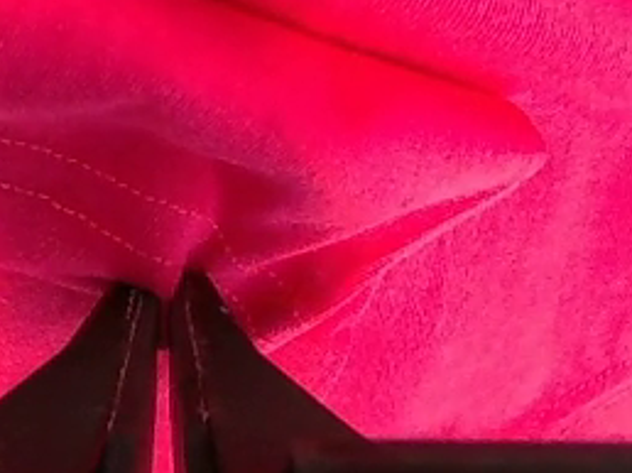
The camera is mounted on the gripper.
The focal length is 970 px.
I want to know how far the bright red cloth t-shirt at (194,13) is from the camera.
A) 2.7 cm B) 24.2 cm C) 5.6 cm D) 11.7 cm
D
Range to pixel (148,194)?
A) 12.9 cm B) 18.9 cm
A
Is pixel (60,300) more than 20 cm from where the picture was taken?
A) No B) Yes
A
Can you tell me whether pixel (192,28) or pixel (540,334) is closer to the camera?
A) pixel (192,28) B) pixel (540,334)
A
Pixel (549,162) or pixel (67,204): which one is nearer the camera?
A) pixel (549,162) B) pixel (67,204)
B
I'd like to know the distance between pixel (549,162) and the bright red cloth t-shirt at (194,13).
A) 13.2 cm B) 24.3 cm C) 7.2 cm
C
